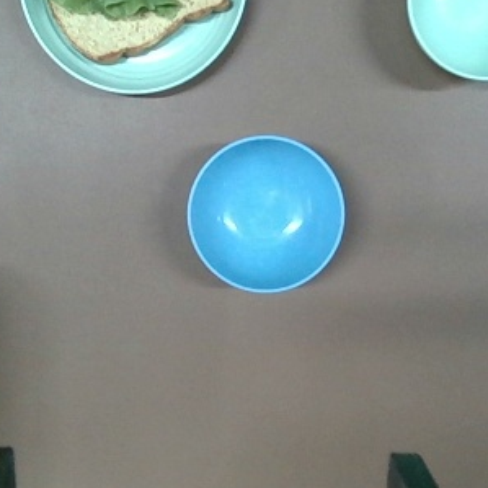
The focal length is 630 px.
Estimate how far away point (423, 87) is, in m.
0.576
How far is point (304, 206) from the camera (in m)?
0.574
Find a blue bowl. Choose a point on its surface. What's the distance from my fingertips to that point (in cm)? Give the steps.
Where the fingertips would meet: at (202, 487), depth ~ 16.4 cm
Blue bowl: at (268, 214), depth ~ 58.4 cm
Ahead = object depth - fingertip depth = 58.4 - 16.4 = 42.0 cm
Right of the fingertips ~ 3.5 cm
Down from the fingertips ~ -9.4 cm
Distance = sqrt(ahead**2 + right**2 + down**2) = sqrt(42.0**2 + 3.5**2 + (-9.4)**2) = 43.2 cm
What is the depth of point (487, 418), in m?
0.622
